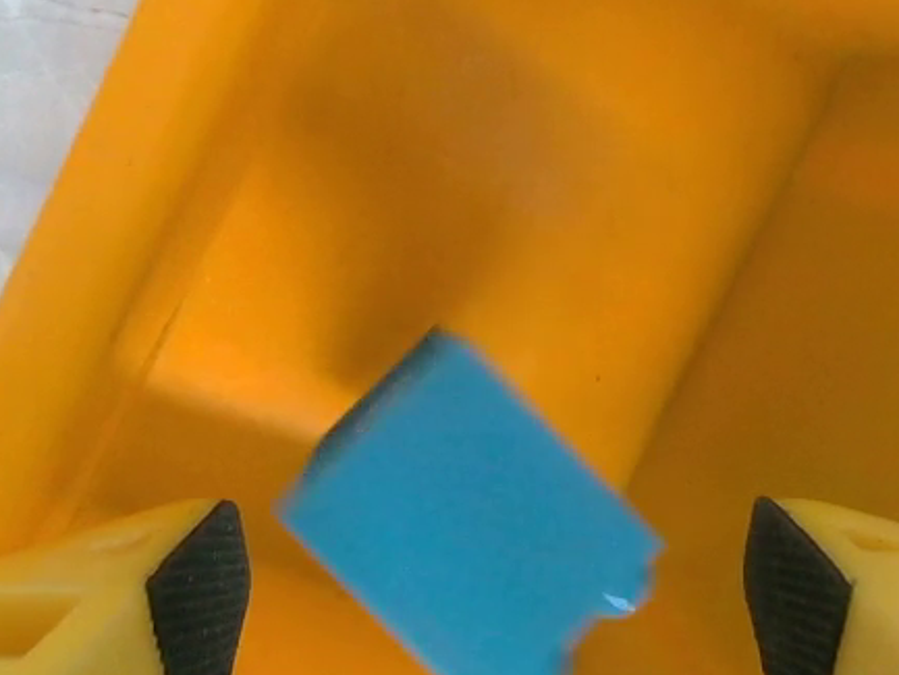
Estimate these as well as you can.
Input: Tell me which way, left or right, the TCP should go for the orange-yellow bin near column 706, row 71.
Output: My answer: right.
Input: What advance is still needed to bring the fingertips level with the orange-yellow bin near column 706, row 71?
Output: Approx. 8.9 cm.
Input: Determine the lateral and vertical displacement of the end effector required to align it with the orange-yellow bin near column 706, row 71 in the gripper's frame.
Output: Shift 4.2 cm right and 3.1 cm up.
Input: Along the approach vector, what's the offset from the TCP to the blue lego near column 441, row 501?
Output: Close to 1.5 cm.
